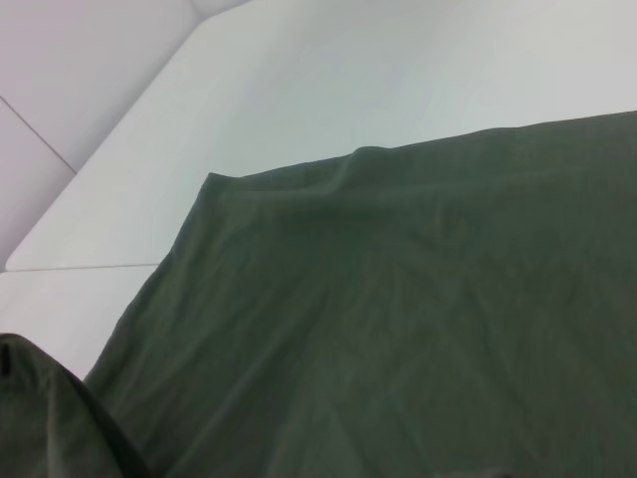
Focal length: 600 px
i need the depth for the spot at (397, 329)
390 mm.

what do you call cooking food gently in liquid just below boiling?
simmering

Based on this photo, what's the distance between the surface at (135, 114) and the spot at (397, 329)?
781 mm.

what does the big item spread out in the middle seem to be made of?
fabric of some kind

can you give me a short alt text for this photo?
dark green cloth on a white surface

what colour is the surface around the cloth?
it's white, maybe a bit greyish.

Quick check: how far is the surface at (203, 117) from the surface at (79, 295)?
316 mm.

